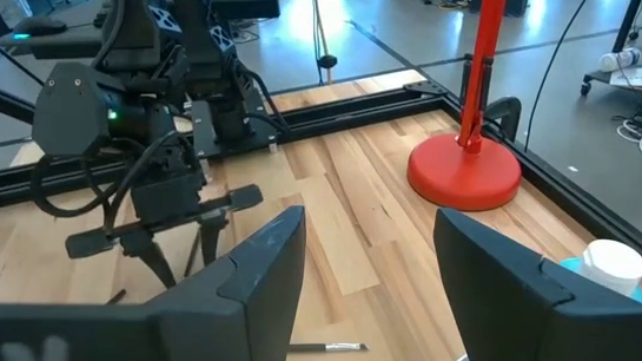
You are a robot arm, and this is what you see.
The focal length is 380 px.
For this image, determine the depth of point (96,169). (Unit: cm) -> Approximately 57.0 cm.
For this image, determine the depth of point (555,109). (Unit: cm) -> Approximately 238.8 cm.
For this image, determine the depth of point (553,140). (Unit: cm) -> Approximately 210.9 cm.
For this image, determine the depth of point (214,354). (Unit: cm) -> Approximately 4.9 cm.
